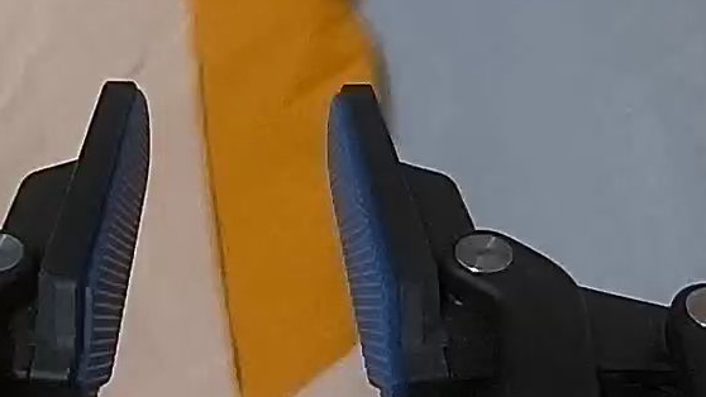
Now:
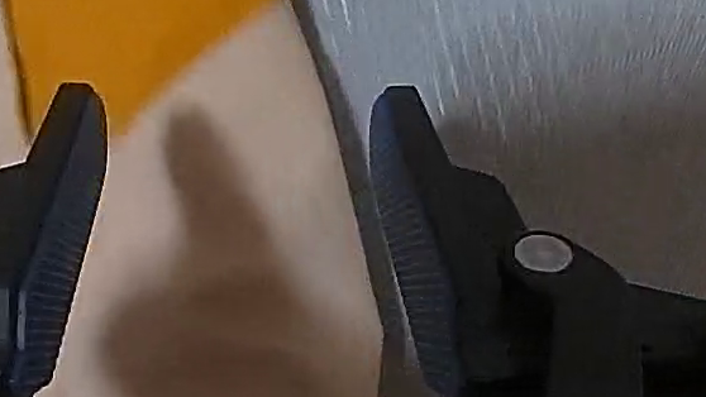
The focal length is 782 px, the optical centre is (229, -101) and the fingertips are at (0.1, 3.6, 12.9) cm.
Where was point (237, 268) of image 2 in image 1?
out of view
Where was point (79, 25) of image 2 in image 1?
[276, 325]
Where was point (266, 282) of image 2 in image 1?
out of view
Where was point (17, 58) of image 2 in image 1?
[233, 342]
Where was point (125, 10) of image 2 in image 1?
[307, 319]
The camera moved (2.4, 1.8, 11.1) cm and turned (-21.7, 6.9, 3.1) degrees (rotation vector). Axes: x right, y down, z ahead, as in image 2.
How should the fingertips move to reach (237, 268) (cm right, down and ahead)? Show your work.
Same point in image 1: out of view, so can't triangulate
Estimated depth ≈ 13.7 cm
Right of the camera ≈ 0.2 cm
Down from the camera ≈ 7.0 cm
From the fingertips = (right, down, depth) − fingertips = (0.2, 7.0, 13.7) − (0.1, 3.6, 12.9) = (0.1, 3.4, 0.8) cm
Would the fingertips close on that exact spot? no
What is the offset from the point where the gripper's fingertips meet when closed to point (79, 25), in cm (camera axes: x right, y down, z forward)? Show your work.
Same point in image 1: (276, 325)
Lens distortion: too large to triangulate
Estimated depth ≈ 16.6 cm
Right of the camera ≈ -3.3 cm
Down from the camera ≈ 2.8 cm
From the fingertips = (right, down, depth) − fingertips = (-3.3, 2.8, 16.6) − (0.1, 3.6, 12.9) = (-3.4, -0.8, 3.7) cm
Would the fingertips close on that exact spot? no
